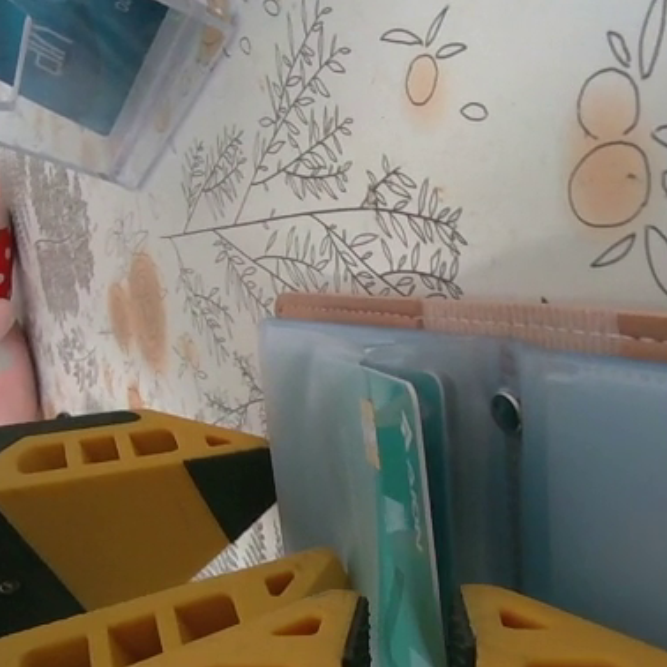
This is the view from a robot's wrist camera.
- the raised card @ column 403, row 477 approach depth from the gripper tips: 2.5 cm.
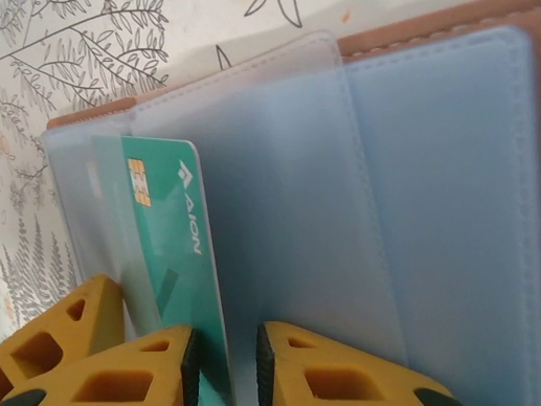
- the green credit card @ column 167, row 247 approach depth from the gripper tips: 0.8 cm.
